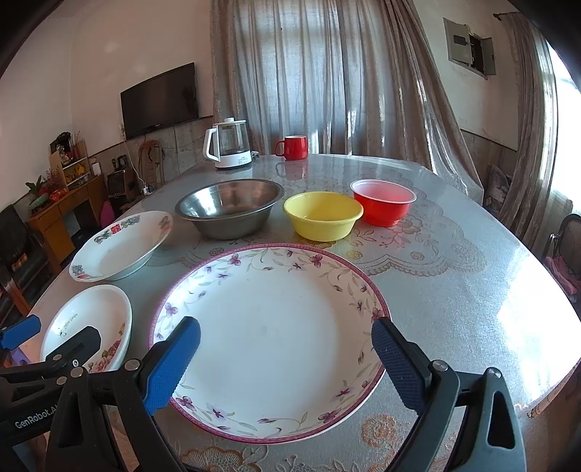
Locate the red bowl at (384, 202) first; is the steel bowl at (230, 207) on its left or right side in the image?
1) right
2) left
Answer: 2) left
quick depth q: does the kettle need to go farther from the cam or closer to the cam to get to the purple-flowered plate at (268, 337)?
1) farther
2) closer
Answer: 2) closer
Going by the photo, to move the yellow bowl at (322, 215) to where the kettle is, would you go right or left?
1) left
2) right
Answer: 1) left
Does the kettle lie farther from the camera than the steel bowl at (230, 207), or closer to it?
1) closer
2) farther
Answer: 2) farther
